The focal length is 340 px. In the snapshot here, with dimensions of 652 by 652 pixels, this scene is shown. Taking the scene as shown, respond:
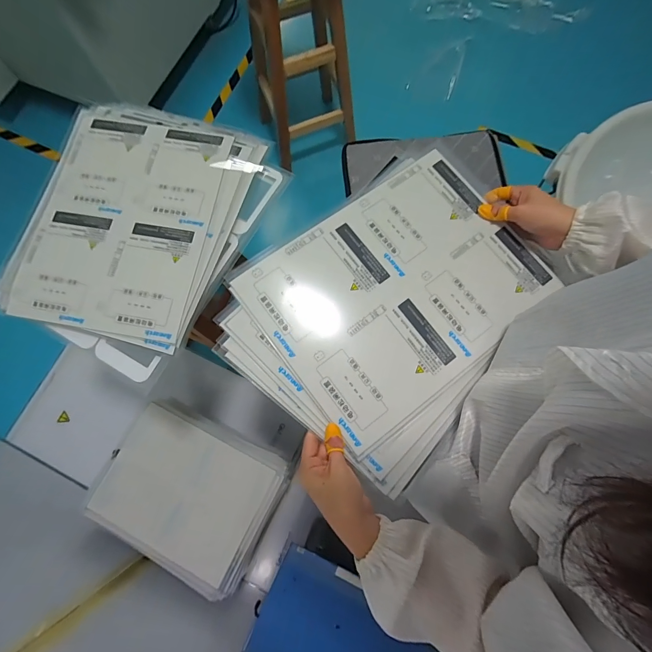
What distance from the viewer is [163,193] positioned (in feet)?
1.806

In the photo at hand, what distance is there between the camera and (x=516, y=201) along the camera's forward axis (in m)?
0.474

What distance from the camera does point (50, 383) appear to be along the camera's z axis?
3.833 ft

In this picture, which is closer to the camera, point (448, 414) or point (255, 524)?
point (448, 414)

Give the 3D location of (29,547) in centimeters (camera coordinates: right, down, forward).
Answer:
(-69.3, 51.7, 78.4)

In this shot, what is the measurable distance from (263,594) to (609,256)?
1128 mm

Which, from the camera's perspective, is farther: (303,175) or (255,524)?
(303,175)

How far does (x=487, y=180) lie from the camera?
72.5 centimetres

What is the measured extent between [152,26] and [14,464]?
161.2cm

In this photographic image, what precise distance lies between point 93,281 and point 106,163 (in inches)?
8.42

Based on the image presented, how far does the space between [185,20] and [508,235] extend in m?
1.607

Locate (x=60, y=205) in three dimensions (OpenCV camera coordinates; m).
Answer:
(-0.437, -0.199, 0.553)

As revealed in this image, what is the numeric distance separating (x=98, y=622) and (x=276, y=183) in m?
0.907

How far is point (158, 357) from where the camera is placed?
0.502 meters

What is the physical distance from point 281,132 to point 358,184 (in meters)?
0.548

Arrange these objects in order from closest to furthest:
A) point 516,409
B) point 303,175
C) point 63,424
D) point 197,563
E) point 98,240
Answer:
1. point 516,409
2. point 98,240
3. point 197,563
4. point 63,424
5. point 303,175

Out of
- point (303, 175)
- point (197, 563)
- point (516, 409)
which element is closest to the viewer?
point (516, 409)

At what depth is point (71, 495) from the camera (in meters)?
1.006

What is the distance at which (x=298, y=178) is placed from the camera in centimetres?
132.7

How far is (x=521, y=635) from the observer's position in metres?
0.248

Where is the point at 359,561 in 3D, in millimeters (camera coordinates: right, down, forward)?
(34, 243, 347)

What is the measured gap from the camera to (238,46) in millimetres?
1523

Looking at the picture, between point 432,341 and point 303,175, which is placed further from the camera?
point 303,175
